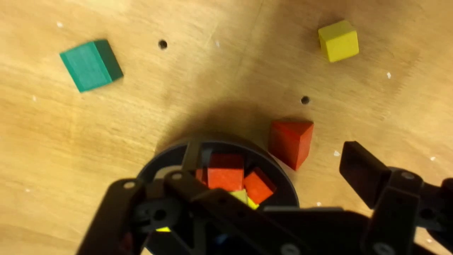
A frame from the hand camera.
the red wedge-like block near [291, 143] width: 4 cm
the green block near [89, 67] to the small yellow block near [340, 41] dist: 23 cm
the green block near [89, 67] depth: 25 cm
